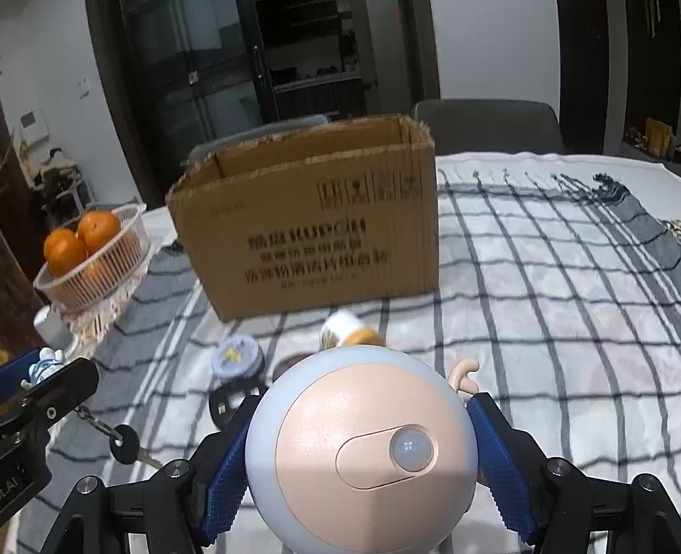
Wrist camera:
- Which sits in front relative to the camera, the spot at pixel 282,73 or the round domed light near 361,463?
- I'd say the round domed light near 361,463.
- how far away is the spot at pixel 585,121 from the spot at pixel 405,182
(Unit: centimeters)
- ~308.8 cm
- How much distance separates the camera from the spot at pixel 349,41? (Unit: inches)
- The depth is 114.9 in.
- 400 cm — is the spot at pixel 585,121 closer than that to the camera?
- yes
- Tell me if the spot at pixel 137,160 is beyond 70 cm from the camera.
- yes
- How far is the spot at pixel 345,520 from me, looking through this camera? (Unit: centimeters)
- Maybe 6.8 cm.
